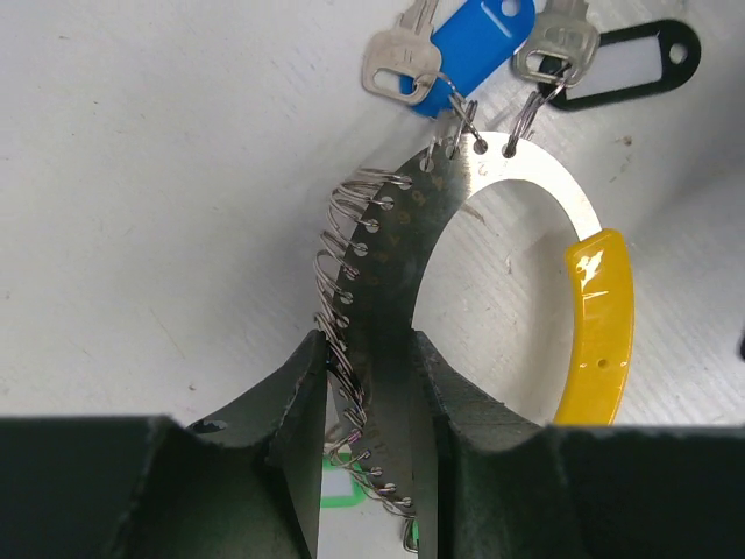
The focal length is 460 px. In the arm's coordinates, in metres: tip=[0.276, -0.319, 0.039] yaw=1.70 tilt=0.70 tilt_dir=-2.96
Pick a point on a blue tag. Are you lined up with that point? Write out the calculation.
Blue tag: pixel (480, 37)
Going straight down, the gripper lands at: (373, 339)
Gap right in the image ≈ 0.033 m
Gap up in the image ≈ 0.096 m
Image right, in the arm's axes = (cos(yaw), sin(yaw)) = (cos(1.70), sin(1.70)) = (-0.129, 0.992)
Image up, in the arm's axes = (-sin(yaw), cos(yaw)) = (-0.992, -0.129)
Move = gap right × image right + gap up × image up = 0.033 × (-0.129, 0.992) + 0.096 × (-0.992, -0.129) = (-0.099, 0.020) m
New position = tip + move = (0.276, -0.319) + (-0.099, 0.020) = (0.177, -0.299) m
Length of the move = √((-0.099)² + 0.020²) = 0.101 m
Lined up (within 0.02 m)? 0.101 ≥ 0.02, so no
